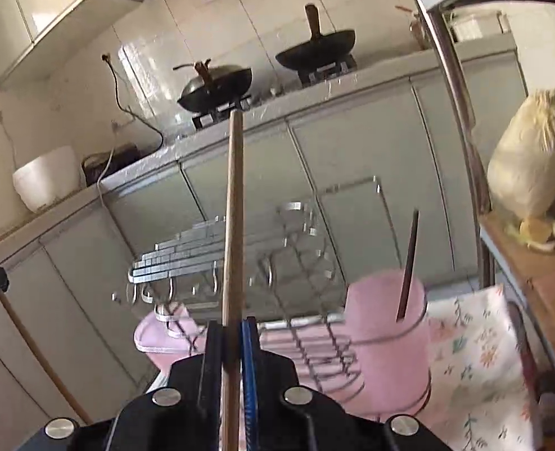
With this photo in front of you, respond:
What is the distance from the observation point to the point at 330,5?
1.282 m

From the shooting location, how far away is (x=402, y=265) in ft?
3.720

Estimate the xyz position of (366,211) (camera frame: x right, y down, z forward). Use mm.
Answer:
(284, -46, 1075)

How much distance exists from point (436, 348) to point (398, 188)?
0.737 m

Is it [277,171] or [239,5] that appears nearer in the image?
[277,171]

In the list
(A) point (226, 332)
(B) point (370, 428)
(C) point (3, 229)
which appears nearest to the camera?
(B) point (370, 428)

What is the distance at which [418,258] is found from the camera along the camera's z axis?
3.646ft

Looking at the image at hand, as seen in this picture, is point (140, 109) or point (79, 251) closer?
point (79, 251)

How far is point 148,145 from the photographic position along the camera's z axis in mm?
1701

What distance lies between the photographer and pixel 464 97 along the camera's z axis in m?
0.468

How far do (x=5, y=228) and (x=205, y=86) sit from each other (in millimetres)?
1109

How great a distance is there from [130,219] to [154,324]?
3.393 feet

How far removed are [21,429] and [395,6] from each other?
80.02 inches

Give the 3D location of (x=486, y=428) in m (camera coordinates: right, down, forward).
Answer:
(0.202, 0.180, 0.237)

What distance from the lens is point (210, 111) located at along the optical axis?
1.285 m

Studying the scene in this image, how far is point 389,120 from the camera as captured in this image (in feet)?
3.087

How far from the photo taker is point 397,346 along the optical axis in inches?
8.40
